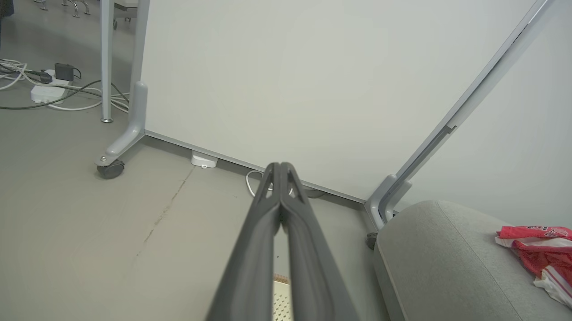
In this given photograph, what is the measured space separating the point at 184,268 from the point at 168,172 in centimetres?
34.7

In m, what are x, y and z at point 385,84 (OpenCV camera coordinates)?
(0.313, -0.241, 0.679)

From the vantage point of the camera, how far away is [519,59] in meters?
0.628

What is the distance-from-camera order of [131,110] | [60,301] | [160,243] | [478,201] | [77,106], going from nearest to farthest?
[60,301], [160,243], [131,110], [77,106], [478,201]

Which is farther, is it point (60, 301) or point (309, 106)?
point (309, 106)

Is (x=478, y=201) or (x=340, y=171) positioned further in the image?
(x=478, y=201)

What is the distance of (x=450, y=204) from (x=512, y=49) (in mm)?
513

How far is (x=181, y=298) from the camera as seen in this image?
0.489 metres

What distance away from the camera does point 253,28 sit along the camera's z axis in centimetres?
59.2

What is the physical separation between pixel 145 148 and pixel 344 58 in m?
0.753

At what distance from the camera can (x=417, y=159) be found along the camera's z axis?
0.847m

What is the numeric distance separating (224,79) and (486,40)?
30.92 inches

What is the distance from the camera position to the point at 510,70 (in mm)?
647

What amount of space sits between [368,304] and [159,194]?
2.342 feet

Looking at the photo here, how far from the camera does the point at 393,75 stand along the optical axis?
2.176ft

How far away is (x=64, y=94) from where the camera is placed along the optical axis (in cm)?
83.5

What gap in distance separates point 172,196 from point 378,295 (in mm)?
718

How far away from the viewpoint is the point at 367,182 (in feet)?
2.974

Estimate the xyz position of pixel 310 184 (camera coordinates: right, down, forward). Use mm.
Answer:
(102, 100, 910)

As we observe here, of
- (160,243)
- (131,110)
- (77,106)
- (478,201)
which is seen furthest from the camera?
(478,201)

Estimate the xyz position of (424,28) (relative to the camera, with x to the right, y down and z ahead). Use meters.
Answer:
(0.391, -0.372, 0.591)

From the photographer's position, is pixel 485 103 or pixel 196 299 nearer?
pixel 196 299

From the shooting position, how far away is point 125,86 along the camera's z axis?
1.167 metres
